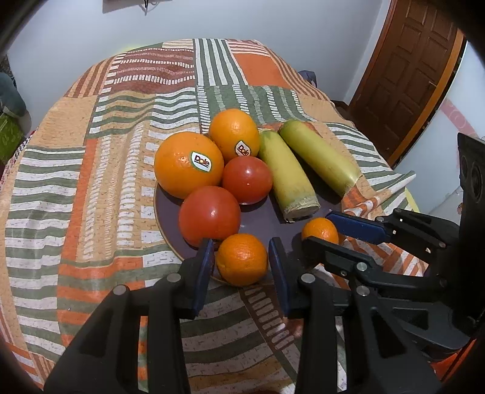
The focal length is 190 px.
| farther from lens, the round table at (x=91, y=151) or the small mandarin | the round table |
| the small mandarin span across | 3.3 cm |
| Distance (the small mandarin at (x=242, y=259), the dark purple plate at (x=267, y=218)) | 7.9 cm |
